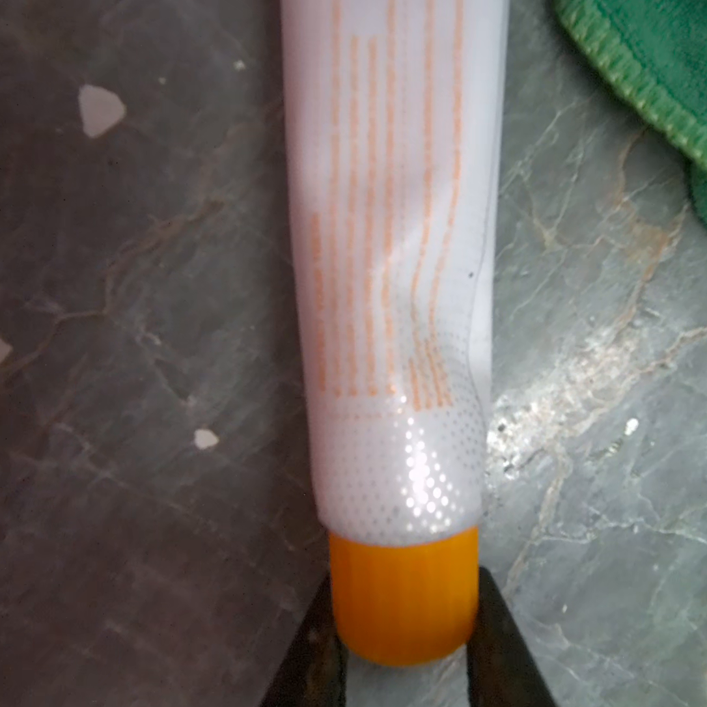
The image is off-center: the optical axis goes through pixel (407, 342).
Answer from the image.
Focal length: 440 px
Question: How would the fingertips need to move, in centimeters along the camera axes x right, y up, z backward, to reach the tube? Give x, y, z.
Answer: (-0.2, 9.9, 2.4)

